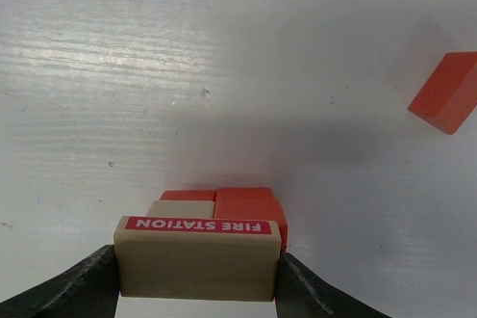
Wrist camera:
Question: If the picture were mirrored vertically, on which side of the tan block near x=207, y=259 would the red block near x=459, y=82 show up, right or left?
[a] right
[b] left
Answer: a

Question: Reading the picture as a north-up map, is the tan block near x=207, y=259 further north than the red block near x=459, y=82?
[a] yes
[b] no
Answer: b

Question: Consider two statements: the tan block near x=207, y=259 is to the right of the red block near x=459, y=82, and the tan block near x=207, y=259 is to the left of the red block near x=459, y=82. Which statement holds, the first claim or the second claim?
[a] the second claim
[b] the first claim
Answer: a

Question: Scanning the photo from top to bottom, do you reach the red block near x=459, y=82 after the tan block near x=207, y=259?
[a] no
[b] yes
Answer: a

